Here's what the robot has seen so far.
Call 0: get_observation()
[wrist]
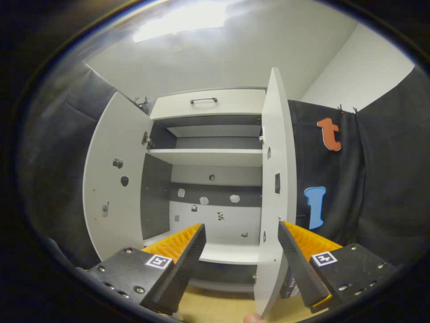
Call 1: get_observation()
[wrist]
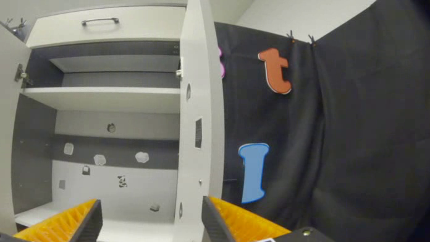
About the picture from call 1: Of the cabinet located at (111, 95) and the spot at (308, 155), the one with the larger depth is the spot at (308, 155).
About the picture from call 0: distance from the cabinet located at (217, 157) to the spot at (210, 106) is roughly 24.8 cm
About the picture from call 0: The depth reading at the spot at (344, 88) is 90.0 cm.
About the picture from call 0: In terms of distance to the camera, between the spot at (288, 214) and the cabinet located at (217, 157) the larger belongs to the cabinet located at (217, 157).
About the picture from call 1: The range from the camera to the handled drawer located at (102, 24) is 46.5 cm.
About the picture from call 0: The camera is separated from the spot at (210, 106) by 57.2 cm.
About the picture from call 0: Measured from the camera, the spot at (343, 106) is 97.7 cm away.
